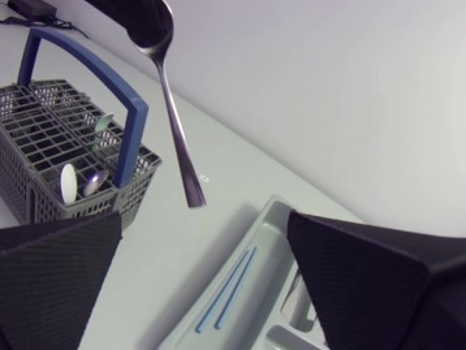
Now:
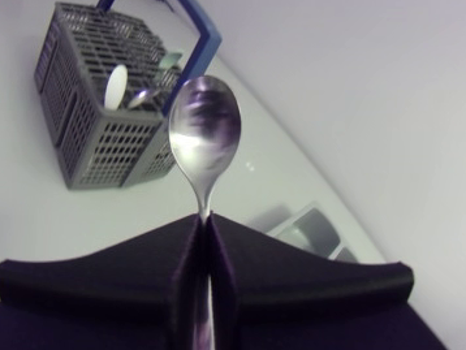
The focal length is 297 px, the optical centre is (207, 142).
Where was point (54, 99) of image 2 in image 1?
[11, 191]
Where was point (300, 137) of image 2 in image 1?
[243, 129]
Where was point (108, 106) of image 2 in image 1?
[67, 201]
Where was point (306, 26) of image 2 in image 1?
[222, 21]
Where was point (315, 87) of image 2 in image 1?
[245, 78]
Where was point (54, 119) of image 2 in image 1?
[18, 209]
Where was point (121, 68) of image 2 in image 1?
[67, 166]
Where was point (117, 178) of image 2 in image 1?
hidden
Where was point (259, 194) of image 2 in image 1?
[222, 204]
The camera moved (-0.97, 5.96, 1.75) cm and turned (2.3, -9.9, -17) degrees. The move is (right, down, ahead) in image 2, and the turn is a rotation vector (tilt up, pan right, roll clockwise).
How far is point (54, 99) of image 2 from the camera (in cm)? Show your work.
Match in image 1: (11, 191)
Lens distortion: too large to triangulate
Depth by eye: about 31.2 cm
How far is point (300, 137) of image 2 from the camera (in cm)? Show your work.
Match in image 1: (243, 129)
Lens distortion: small
Without the rotation = (243, 129) rotated by (-2.3, 9.9, 17) degrees = (297, 160)
Disparity in y = 160 - 137 = 23 px
Pixels from centre = 160 - 142 = 18 px
Depth = (focal length * move down - pixels from centre * move ahead) / disparity = (297 * 5.96 - 18 * 1.75) / 23 = (1770.12 - 31.5) / 23 = 1738.62 / 23 = 75.6 cm
